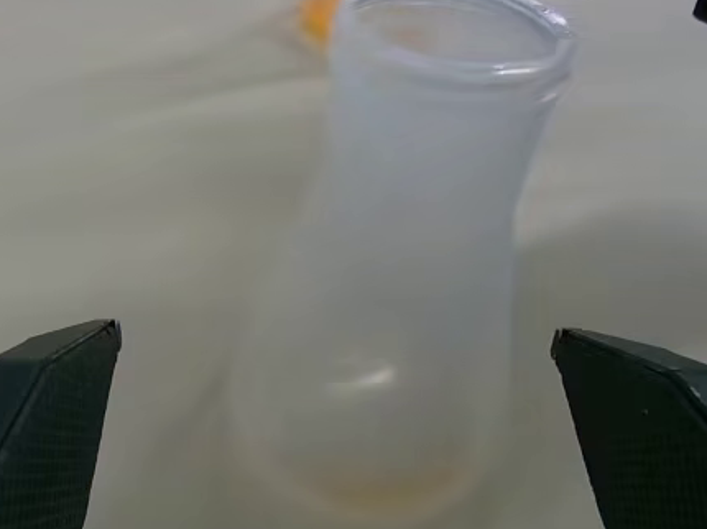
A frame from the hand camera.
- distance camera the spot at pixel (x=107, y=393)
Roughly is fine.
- roughly 9 cm
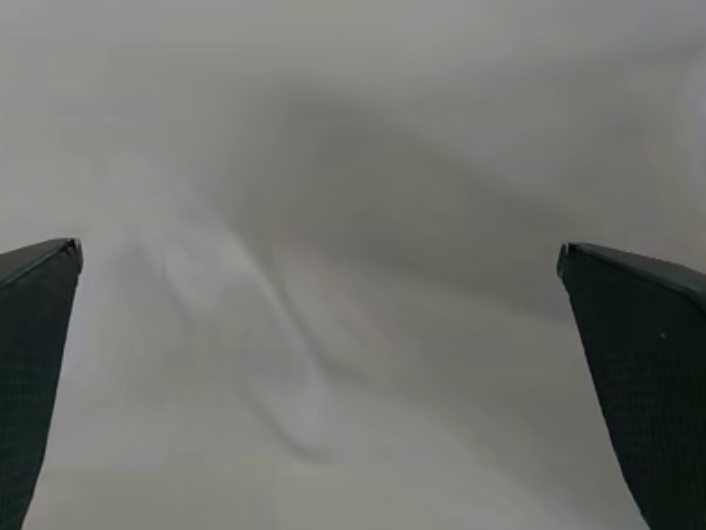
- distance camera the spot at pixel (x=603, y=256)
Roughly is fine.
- roughly 10 cm
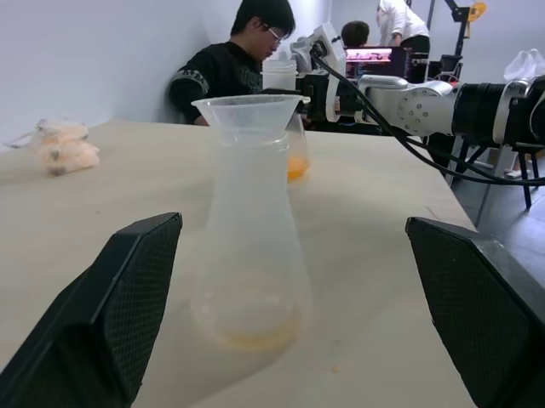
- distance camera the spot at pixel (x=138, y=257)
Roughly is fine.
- roughly 7 cm
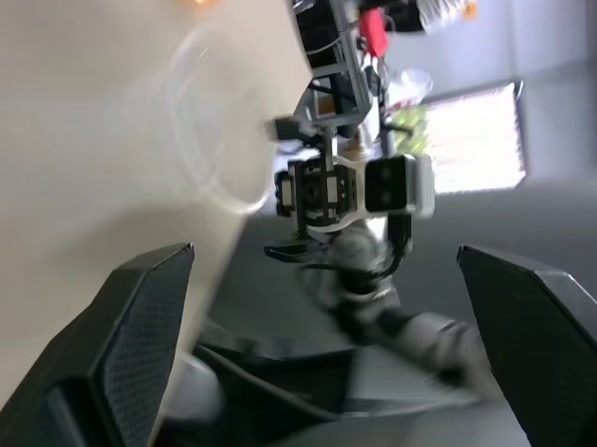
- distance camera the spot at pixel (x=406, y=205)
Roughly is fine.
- roughly 27 cm
